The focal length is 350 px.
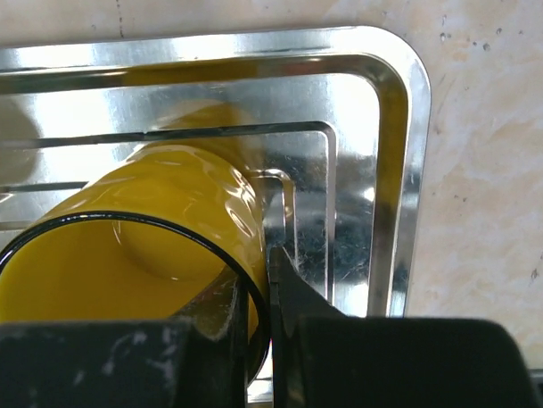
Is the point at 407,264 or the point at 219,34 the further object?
the point at 407,264

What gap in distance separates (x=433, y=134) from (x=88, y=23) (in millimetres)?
167

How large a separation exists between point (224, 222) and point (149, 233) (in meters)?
0.078

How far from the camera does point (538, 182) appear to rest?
18.4 centimetres

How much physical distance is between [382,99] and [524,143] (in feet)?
0.262

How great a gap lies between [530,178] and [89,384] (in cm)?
21.9

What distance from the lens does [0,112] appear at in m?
0.163

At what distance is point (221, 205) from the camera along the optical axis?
123mm

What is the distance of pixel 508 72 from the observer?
0.161 meters

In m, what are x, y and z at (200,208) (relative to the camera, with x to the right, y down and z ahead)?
(-0.023, 0.001, 0.112)

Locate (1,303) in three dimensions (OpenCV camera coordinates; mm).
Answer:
(-85, 31, 108)

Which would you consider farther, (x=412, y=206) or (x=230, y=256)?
(x=412, y=206)

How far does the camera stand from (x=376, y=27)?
15.2 centimetres

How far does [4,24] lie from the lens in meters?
0.150

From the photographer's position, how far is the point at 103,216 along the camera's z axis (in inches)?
3.84

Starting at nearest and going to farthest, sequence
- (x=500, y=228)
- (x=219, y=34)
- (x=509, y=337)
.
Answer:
(x=509, y=337)
(x=219, y=34)
(x=500, y=228)

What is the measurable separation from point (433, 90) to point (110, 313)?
179 mm

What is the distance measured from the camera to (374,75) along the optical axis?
0.513 ft

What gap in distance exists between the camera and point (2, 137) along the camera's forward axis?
0.554 feet

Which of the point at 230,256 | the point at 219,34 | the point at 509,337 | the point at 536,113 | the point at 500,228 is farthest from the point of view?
the point at 500,228

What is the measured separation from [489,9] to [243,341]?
0.168m

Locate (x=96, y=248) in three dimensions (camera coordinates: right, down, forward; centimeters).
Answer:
(-7.9, 2.0, 15.7)

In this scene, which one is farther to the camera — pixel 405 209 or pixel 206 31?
pixel 405 209
